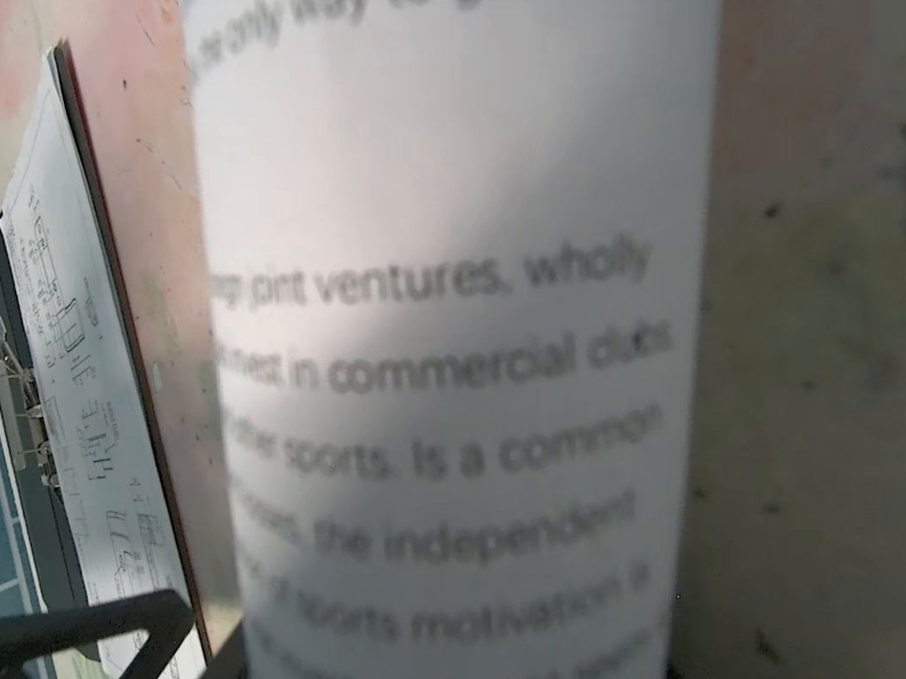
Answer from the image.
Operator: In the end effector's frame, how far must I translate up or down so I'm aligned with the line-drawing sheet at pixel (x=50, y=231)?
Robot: Go 2.5 centimetres down.
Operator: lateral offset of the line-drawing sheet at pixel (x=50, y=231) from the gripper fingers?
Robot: Probably 19.6 centimetres left.
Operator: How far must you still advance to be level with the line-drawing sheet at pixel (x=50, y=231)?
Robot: Approx. 22.7 centimetres.
